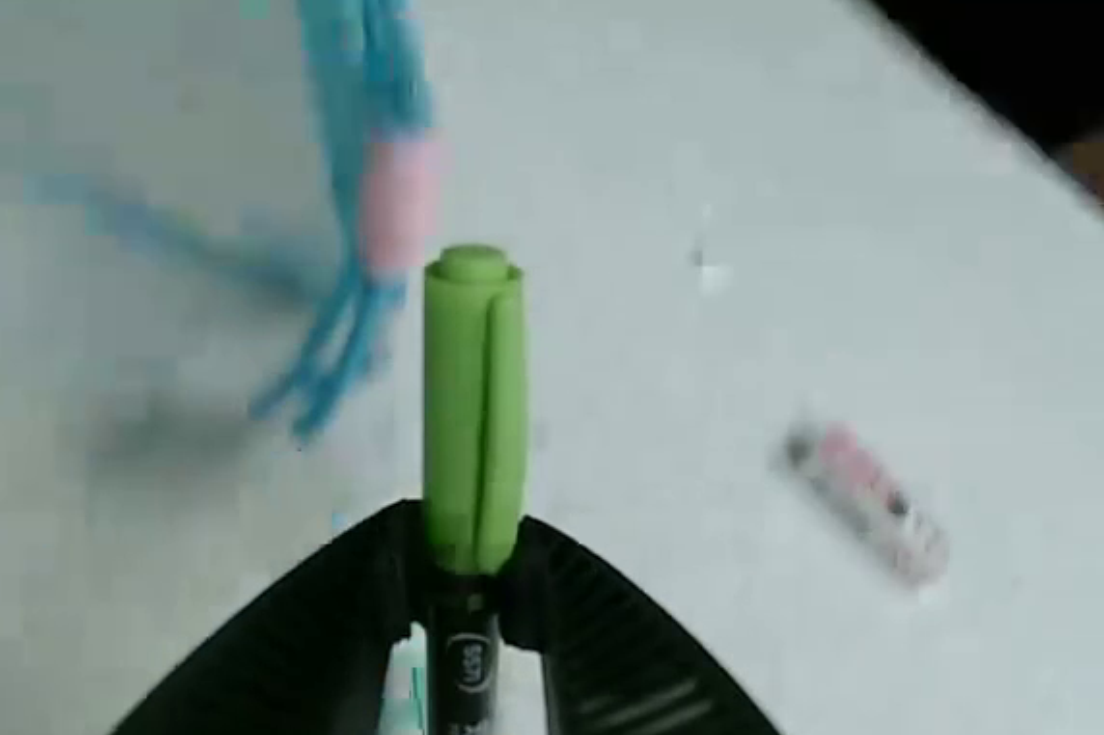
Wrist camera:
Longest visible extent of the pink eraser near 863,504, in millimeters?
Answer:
73 mm
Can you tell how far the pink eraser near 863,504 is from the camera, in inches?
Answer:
12.3 in
